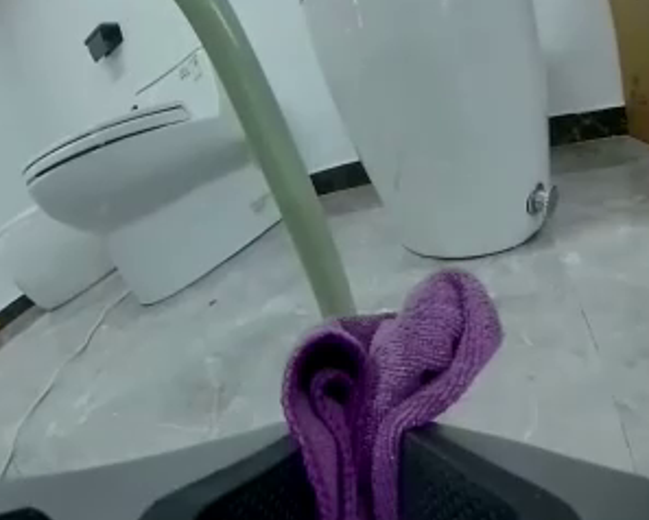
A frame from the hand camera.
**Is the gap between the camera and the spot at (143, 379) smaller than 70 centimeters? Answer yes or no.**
yes

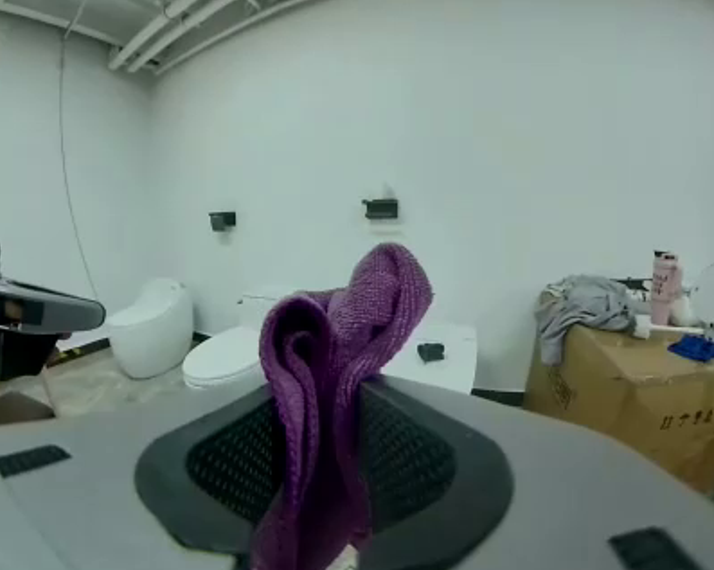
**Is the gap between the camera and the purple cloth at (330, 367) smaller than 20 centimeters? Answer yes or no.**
yes

